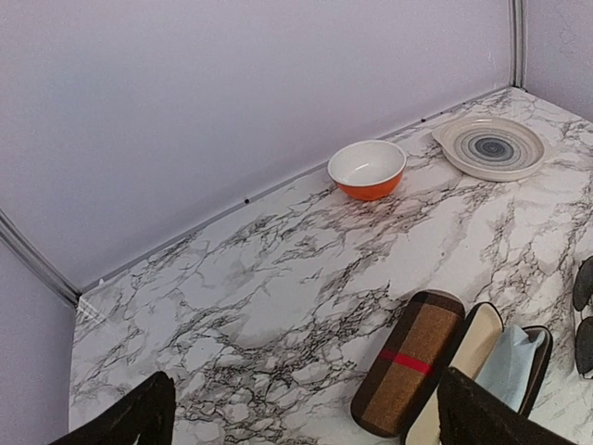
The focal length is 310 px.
Tell me which of point (107, 260) and point (382, 424) sits nearer to the lens. Use a full sentence. Of point (382, 424) and point (107, 260), the one nearer the lens is point (382, 424).
Point (97, 120) — depth? Use a full sentence. The estimated depth of point (97, 120) from the camera is 40.7 centimetres.
Give me the range from the camera to point (391, 114). Use a full sentence. The distance from the camera to point (391, 114) is 59.5 centimetres.
How far is point (383, 241) from where the picture was taken? Use a full sentence. The camera's distance to point (383, 241) comes out to 40.7 centimetres.
